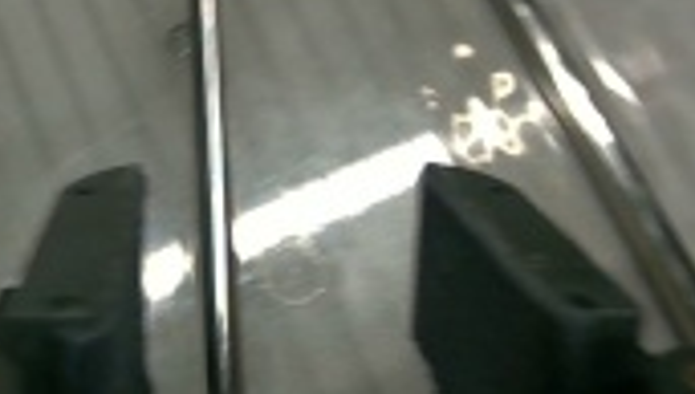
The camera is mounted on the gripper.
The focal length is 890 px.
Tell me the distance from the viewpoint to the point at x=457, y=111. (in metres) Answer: 0.193 m
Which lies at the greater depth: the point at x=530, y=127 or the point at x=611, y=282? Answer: the point at x=530, y=127
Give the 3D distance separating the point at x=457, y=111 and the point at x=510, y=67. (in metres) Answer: 0.016 m
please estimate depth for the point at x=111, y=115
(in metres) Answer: 0.179 m
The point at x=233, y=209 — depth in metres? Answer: 0.178 m
